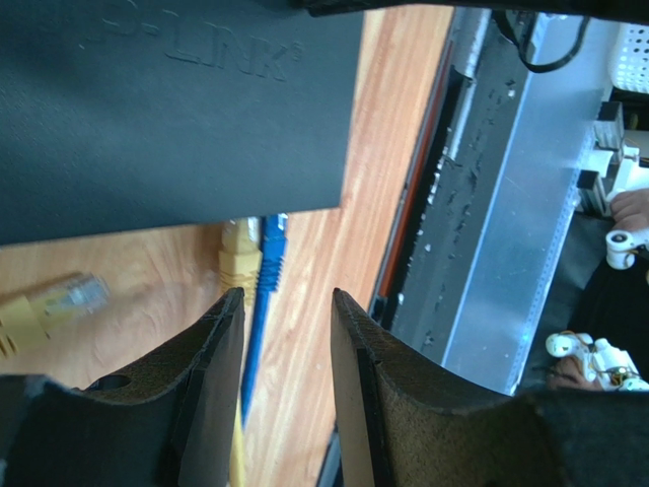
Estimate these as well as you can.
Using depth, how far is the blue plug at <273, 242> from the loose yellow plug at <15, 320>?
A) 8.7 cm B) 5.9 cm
A
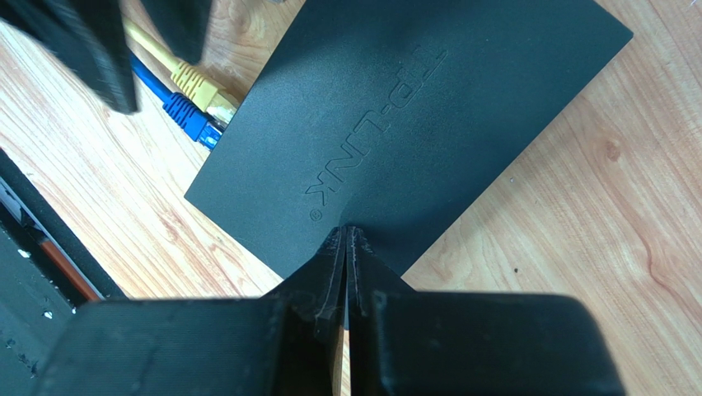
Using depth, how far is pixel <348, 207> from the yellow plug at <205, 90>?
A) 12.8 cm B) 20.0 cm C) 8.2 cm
C
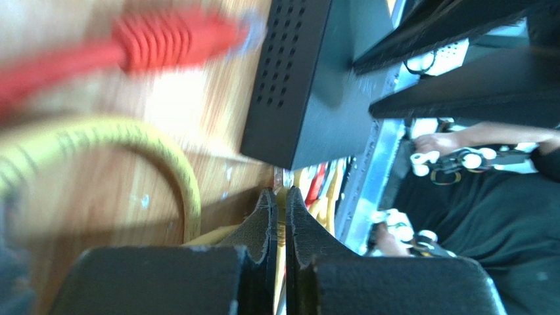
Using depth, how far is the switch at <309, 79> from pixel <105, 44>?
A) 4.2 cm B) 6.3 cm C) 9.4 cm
B
